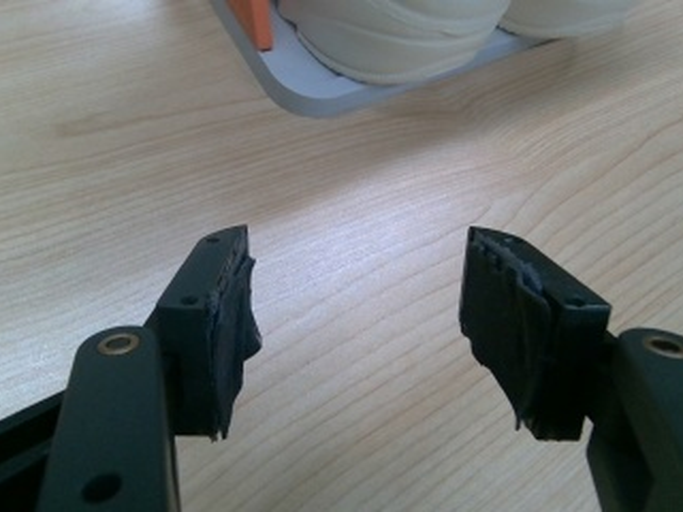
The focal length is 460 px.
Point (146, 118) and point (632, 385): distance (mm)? 175
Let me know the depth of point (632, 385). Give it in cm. 6
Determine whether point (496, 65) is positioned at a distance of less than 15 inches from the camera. Yes.
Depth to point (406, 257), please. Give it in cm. 19
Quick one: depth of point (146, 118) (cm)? 18
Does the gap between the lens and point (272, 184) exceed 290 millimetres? No.
